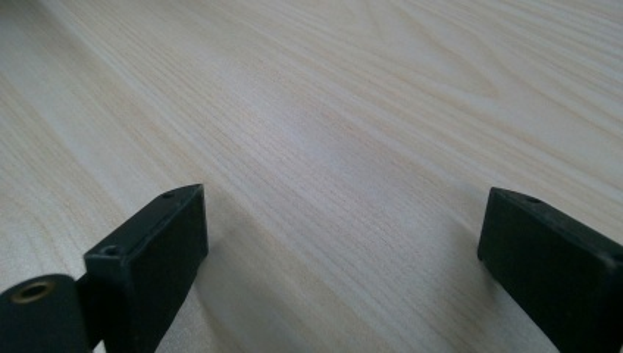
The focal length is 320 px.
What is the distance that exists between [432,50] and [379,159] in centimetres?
6.5

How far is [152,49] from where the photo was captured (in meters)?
0.146

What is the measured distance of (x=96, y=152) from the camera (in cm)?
12.0

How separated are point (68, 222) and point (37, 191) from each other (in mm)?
19

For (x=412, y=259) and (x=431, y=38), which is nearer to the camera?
(x=412, y=259)

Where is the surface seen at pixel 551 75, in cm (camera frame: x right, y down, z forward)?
(10.4, -4.3, 13.7)

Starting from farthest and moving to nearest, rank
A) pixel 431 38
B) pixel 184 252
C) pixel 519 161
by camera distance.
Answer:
pixel 431 38
pixel 519 161
pixel 184 252

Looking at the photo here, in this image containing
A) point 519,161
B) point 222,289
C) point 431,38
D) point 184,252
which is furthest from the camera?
point 431,38

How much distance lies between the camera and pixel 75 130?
12.5 cm

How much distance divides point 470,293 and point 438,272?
0.011 metres

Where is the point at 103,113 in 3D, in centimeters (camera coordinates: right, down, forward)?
(-8.4, -2.5, 12.8)

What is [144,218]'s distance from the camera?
2.67 inches

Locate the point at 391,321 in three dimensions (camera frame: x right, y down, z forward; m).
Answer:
(0.023, 0.042, 0.092)

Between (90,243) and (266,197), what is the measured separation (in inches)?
2.31

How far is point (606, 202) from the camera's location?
10.9 centimetres

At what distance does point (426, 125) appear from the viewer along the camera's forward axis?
125 mm

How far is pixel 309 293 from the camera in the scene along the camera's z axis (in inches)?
3.77

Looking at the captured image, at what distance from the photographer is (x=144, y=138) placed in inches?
4.81

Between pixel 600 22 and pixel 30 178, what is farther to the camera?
pixel 600 22

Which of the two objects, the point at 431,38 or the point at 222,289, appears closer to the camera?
the point at 222,289

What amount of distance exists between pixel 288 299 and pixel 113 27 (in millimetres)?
152

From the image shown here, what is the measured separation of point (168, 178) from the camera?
114 mm

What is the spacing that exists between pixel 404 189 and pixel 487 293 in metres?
0.040
